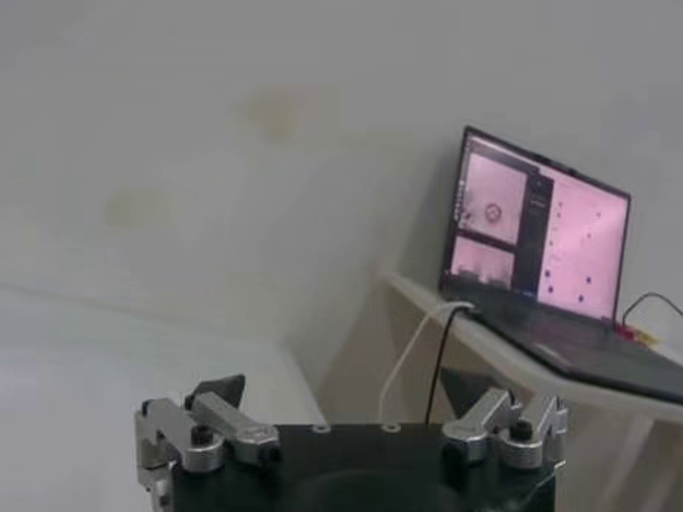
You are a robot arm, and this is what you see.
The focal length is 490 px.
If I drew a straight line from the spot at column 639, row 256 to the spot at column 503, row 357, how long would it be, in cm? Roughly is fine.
65 cm
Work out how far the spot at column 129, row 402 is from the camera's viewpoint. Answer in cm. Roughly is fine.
Roughly 46 cm.
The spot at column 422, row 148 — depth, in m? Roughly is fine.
The depth is 0.77 m.
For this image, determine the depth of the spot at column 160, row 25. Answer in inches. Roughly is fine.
It's 24 in away.
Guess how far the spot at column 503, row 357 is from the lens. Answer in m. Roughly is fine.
It's about 0.50 m away.
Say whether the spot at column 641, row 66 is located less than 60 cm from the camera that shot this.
no
